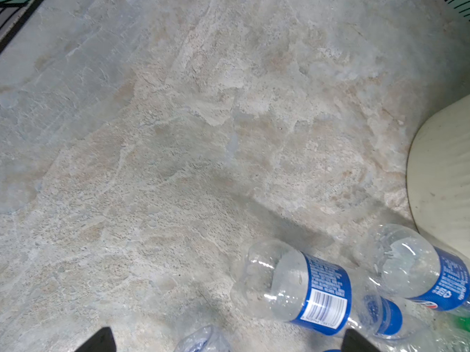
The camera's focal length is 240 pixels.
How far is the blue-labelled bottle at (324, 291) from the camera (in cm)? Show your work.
Real span ≈ 5.2 cm
Endpoints: (311, 328), (335, 264)
Apparent span = √((335 − 311)² + (328 − 264)²) = 68 px
Distance = focal length × real span ÷ apparent span = 240 × 5.2 ÷ 68 = 18.4 cm
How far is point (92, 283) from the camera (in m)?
0.199
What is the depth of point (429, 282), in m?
0.208
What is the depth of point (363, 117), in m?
0.283
